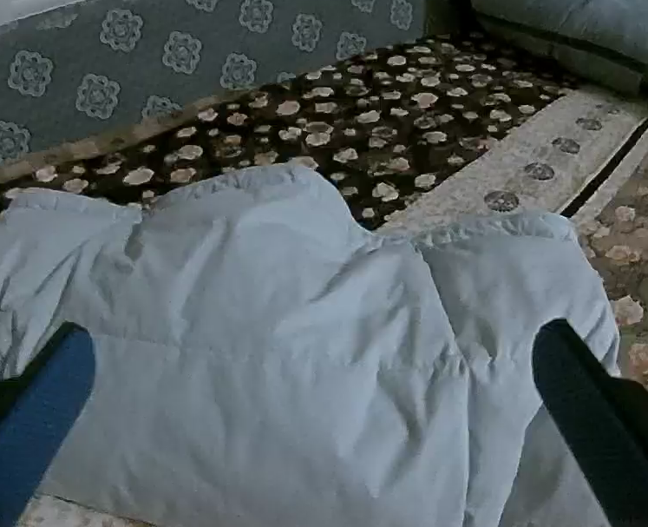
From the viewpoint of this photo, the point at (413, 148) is 0.83 m away.
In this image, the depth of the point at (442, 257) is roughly 0.41 m.
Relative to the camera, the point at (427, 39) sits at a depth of 1.21 m.
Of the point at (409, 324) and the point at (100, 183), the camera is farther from the point at (100, 183).
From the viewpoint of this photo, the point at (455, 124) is 0.88 m away.
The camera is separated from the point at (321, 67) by 1.10 m.
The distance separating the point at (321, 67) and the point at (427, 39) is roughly 0.31 m.
